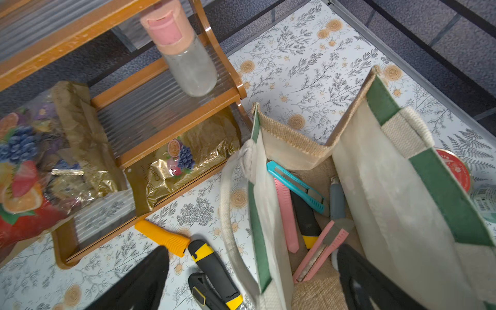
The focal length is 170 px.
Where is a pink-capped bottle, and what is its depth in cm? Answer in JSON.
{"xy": [164, 21], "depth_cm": 18.3}
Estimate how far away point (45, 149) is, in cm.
24.0
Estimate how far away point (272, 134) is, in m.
0.19
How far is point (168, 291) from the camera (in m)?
0.36
